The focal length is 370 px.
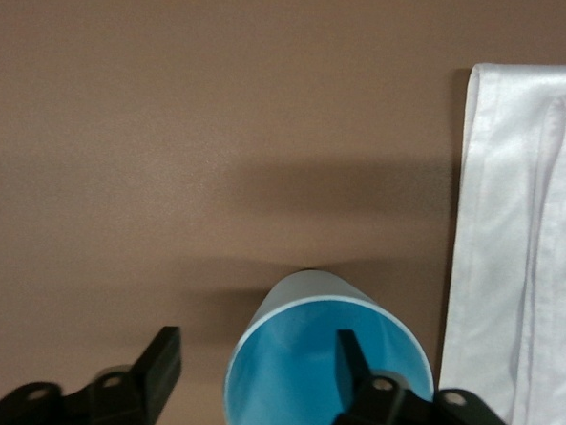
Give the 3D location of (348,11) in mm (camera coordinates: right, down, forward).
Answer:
(36, -109, 201)

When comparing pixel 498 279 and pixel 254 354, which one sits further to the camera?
pixel 498 279

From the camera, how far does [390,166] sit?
0.208m

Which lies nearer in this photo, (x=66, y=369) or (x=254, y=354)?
(x=254, y=354)

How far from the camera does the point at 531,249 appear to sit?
20.8 cm

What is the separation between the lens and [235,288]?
0.213m

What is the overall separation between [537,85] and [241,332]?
0.700 ft

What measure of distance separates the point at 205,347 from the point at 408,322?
4.68 inches

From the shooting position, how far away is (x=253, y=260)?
0.695 feet

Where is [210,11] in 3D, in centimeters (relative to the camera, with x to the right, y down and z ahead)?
(-4.0, -11.0, 20.2)

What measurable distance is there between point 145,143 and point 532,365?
256mm

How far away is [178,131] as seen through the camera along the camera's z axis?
0.206 metres

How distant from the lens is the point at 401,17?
0.201 meters

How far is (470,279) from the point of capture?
0.211 metres

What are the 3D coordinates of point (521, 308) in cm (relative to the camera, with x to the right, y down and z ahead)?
(13.7, 5.6, 21.2)

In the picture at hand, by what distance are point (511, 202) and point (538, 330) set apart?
2.99 inches

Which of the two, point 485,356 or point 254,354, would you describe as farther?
point 485,356

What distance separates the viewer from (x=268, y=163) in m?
0.208

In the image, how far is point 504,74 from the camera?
0.649ft

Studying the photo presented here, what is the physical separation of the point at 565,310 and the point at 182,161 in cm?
23.4

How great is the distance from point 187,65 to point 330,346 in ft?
0.587
